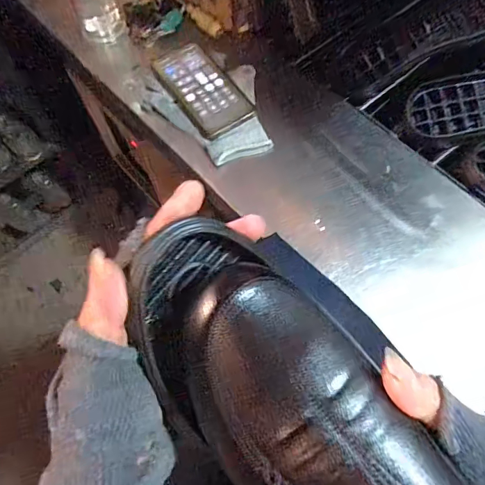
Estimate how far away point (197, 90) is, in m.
0.561
